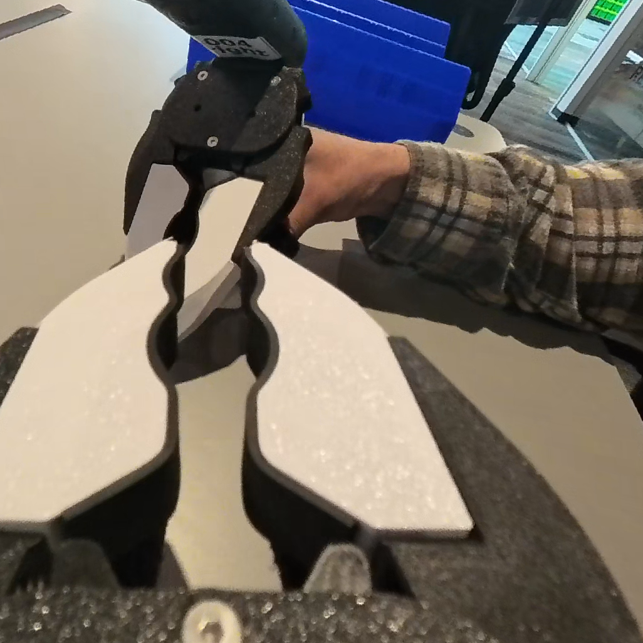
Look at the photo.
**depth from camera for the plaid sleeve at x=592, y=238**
394 millimetres

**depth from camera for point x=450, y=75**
489 millimetres

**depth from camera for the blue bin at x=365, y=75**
497 millimetres

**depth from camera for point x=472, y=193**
356 millimetres

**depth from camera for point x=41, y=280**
250 millimetres

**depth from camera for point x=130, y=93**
445 millimetres

